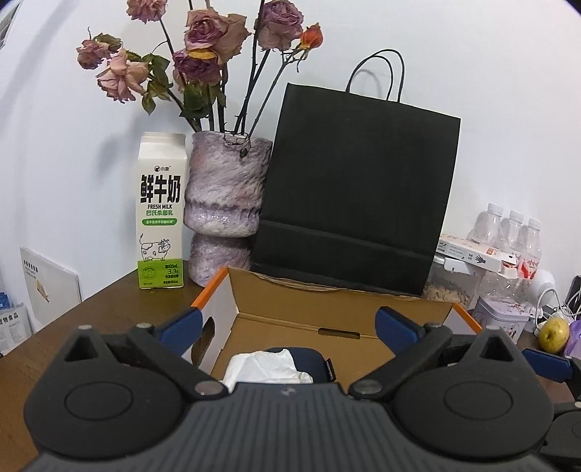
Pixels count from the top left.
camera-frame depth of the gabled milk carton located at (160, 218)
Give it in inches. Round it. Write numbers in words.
Fourteen inches

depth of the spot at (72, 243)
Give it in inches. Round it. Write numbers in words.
Twenty-four inches

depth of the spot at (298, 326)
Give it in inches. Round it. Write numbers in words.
Fourteen inches

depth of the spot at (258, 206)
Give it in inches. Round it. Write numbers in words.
Sixteen inches

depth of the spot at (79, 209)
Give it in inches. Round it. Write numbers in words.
Twenty-two inches

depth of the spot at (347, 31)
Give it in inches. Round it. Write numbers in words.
Fifteen inches

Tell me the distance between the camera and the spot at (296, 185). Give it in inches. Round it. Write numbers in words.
Fourteen inches

